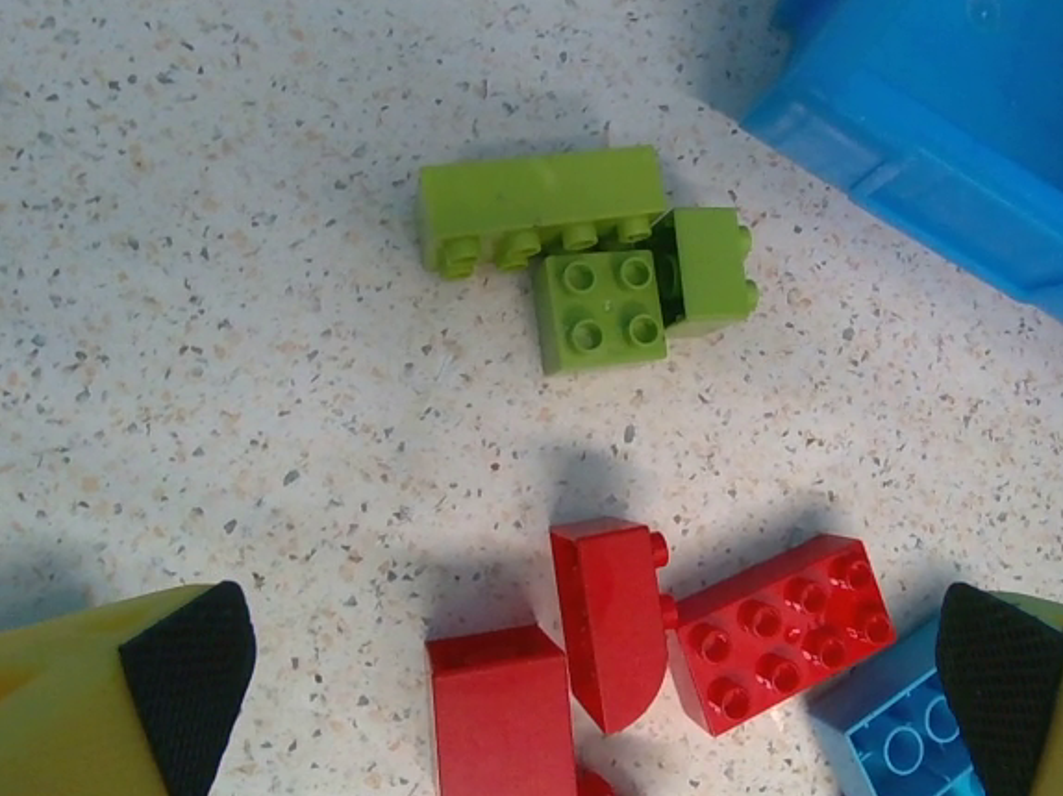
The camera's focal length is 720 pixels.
less depth (the green two-by-two vs the red block): The red block
the two-by-four brick located at [782, 634]–the green two-by-two located at [602, 310] distance: 0.104 m
the long green brick located at [539, 208] grasp width: 0.025 m
length (the long green brick located at [539, 208]): 0.065 m
